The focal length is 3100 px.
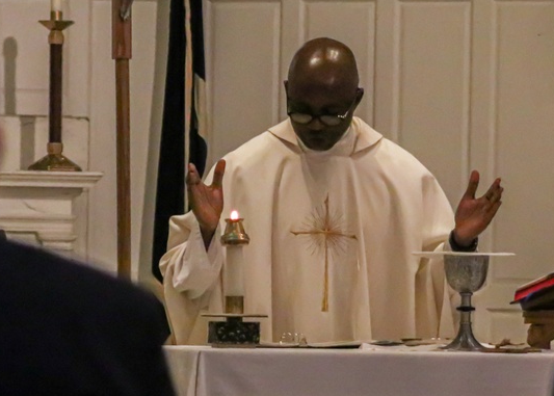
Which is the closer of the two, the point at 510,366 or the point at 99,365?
the point at 99,365

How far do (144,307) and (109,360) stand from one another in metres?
0.15

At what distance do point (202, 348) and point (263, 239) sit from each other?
2134 millimetres

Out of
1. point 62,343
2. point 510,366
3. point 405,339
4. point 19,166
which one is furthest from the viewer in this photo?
point 19,166

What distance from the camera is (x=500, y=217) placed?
49.3ft

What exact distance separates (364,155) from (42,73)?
4205 millimetres

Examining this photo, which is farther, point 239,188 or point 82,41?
point 82,41

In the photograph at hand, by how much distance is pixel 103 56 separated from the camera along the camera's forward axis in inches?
604

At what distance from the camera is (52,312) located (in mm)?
3574

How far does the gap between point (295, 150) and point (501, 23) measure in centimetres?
417

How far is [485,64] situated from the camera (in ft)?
49.9

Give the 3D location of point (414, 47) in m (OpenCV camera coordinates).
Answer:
(0.68, -0.74, 15.26)

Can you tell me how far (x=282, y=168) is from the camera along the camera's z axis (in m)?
11.2

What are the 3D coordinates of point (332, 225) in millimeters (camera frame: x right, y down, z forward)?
(194, 95, 10920)

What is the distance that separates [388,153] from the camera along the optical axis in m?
11.4

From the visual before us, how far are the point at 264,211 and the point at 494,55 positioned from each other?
438 centimetres

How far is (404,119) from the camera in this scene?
1522cm

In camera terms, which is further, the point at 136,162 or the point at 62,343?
the point at 136,162

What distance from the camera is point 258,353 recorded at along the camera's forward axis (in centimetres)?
862

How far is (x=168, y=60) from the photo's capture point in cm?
1472

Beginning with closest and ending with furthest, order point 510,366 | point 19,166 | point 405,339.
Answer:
point 510,366
point 405,339
point 19,166

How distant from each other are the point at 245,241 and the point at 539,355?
110cm

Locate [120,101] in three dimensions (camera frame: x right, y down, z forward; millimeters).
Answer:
(-616, -379, 12181)
